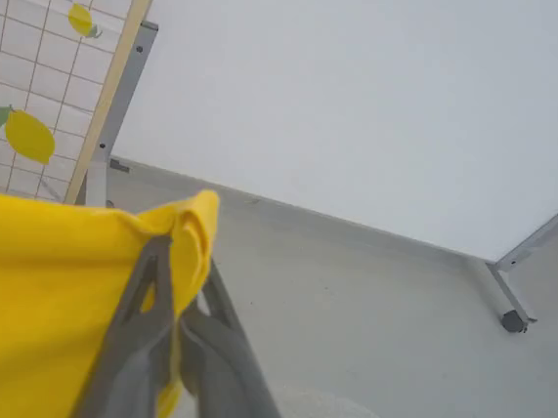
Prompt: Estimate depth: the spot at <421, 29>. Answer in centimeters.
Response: About 93.2 centimeters

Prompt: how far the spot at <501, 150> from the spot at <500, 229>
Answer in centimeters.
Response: About 28.2 centimeters

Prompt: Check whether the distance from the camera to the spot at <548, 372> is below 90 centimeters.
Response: No

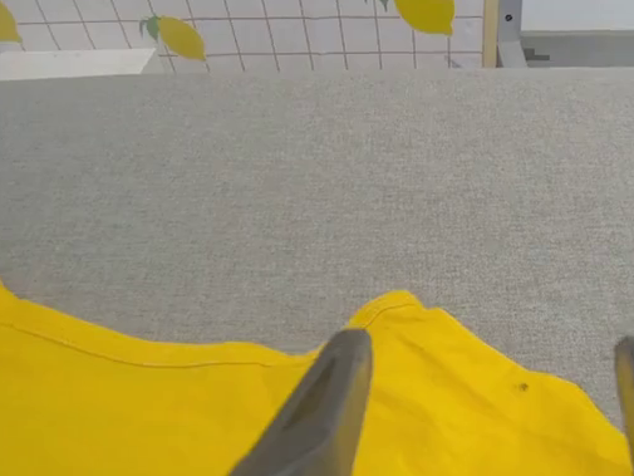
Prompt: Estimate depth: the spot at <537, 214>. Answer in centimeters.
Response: About 27.0 centimeters

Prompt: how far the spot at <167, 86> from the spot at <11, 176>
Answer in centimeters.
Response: About 11.2 centimeters

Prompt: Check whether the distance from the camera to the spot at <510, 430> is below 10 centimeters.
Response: No

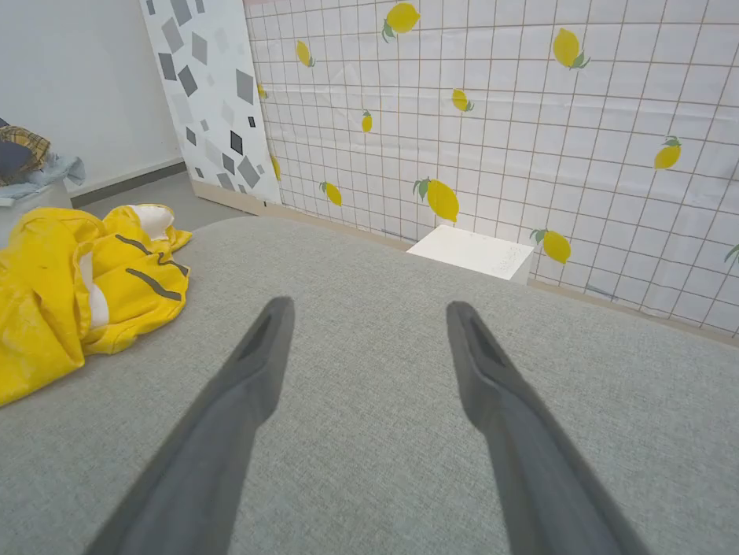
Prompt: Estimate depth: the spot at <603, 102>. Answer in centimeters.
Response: About 62.7 centimeters

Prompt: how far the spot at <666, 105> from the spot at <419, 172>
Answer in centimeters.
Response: About 45.8 centimeters

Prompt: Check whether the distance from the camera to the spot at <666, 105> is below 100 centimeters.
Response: Yes

